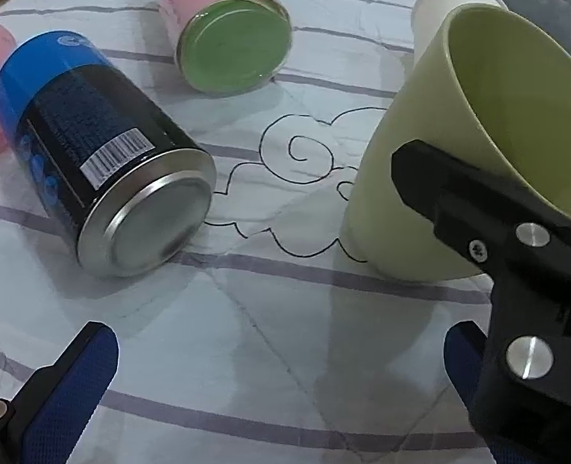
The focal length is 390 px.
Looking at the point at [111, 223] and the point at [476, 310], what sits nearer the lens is the point at [111, 223].
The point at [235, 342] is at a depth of 14.8 cm.
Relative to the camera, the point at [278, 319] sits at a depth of 15.5 cm.
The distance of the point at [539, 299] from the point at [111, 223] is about 11.7 cm.
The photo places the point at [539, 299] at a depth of 5.6 cm.
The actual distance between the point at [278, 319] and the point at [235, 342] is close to 2.0 cm.
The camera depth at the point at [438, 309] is 16.3 cm.
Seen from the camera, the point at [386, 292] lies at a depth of 16.5 cm.
